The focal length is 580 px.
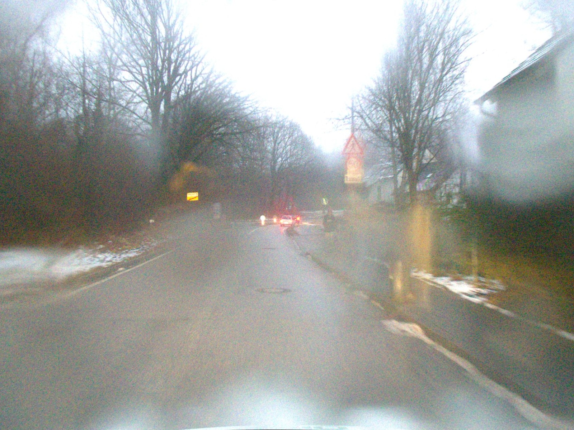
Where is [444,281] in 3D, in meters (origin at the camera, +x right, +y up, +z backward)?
(3.19, -1.29, -11.84)

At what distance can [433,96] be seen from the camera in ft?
80.2

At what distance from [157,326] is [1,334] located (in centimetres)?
203

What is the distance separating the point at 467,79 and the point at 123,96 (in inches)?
640

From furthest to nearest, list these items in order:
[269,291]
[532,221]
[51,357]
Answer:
[269,291] → [532,221] → [51,357]

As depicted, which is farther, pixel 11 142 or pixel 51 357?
pixel 11 142

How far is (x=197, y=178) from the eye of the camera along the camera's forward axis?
44.4m

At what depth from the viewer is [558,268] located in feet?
24.1

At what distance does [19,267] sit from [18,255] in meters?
3.34

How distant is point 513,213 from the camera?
26.3ft

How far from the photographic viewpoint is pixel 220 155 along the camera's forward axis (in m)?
36.8

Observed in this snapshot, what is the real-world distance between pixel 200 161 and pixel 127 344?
125 ft

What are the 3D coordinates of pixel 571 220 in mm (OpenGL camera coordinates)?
(3267, -60, -6742)

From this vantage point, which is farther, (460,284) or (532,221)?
(460,284)

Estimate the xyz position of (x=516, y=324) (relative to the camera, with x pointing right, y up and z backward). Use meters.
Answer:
(3.01, -1.37, -7.71)

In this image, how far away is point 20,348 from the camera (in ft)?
22.2

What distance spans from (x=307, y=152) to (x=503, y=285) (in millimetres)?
10923

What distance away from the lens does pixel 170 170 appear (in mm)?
44040

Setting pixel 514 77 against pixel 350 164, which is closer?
pixel 514 77

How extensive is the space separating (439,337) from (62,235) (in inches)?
659

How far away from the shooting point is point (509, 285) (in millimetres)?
8924

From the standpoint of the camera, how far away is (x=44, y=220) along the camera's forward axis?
19487 mm

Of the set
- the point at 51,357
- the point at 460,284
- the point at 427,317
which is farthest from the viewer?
the point at 460,284
